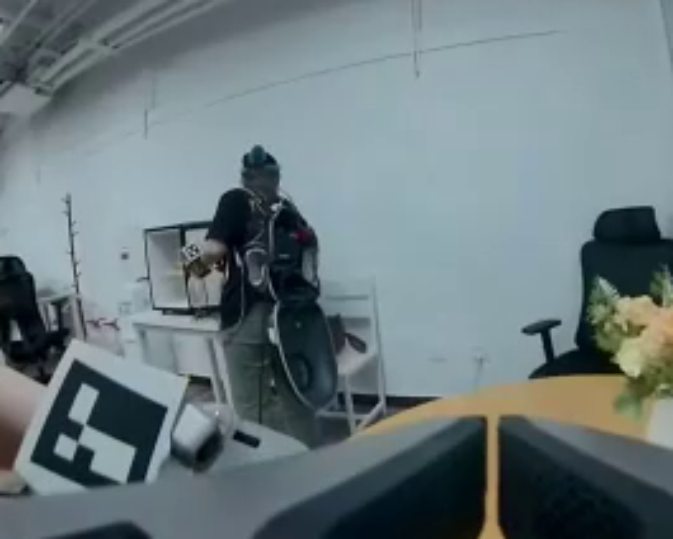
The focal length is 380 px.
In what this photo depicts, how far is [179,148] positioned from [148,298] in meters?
1.156

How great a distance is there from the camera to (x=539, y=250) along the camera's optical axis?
71.88 inches

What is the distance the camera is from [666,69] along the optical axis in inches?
46.11

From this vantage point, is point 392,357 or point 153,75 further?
point 153,75

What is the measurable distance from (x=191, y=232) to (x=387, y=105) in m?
1.276

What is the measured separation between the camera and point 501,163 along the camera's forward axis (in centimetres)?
185.6

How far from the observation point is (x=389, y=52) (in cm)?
209.8

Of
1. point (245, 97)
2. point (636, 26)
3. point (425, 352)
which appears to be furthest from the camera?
point (245, 97)

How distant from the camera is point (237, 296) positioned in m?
1.517

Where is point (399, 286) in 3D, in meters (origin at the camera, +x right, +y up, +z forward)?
(0.368, -0.101, 2.288)

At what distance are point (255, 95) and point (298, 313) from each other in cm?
181.8

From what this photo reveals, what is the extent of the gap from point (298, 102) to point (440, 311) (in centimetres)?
161.3

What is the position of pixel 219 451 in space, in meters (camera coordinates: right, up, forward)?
(-0.071, -0.103, 0.225)

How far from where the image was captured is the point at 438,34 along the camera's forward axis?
1.929 metres

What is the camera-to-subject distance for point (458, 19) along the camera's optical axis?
1853 millimetres

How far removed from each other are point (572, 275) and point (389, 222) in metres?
1.095

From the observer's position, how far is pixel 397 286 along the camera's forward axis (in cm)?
229.5

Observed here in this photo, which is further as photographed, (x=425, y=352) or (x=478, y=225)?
(x=425, y=352)

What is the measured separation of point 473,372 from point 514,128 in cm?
143.9

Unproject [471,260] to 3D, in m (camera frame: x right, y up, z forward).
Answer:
(0.732, 0.042, 2.038)

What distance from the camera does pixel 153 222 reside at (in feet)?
11.024

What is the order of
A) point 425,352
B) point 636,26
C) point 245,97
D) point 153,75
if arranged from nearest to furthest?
point 636,26 < point 425,352 < point 245,97 < point 153,75
